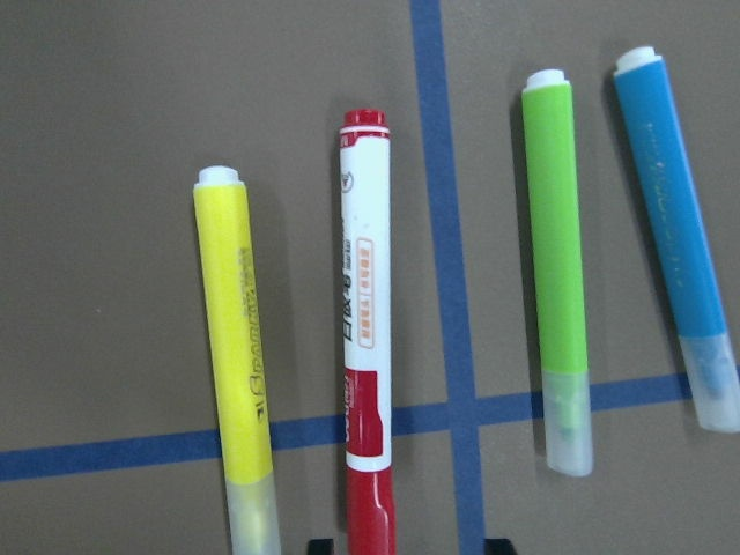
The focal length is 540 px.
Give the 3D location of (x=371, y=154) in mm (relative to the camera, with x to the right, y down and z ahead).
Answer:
(0, -38, 161)

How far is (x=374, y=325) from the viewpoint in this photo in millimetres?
167

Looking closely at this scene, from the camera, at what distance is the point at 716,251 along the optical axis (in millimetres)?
192

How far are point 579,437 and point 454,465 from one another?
0.043 meters

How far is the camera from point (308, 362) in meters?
0.181

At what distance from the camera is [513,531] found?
19.4 centimetres

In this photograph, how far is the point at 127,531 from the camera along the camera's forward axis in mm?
179

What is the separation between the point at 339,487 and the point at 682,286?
0.444 ft

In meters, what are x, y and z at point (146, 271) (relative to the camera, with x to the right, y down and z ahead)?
(-0.072, -0.003, 0.172)

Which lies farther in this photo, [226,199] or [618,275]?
[618,275]

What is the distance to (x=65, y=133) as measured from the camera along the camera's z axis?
16.6 centimetres

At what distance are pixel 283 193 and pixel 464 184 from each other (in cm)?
6.0

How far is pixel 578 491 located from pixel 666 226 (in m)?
0.099

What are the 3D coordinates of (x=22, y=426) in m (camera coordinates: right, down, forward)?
(-0.112, 0.047, 0.173)

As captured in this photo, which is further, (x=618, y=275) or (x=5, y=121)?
(x=618, y=275)

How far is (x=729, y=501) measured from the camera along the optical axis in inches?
7.93

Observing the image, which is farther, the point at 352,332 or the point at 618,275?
the point at 618,275

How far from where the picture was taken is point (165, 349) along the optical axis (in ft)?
0.574

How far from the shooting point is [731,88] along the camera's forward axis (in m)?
0.186

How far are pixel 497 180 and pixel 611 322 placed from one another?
65 mm

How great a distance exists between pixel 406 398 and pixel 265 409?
0.158ft
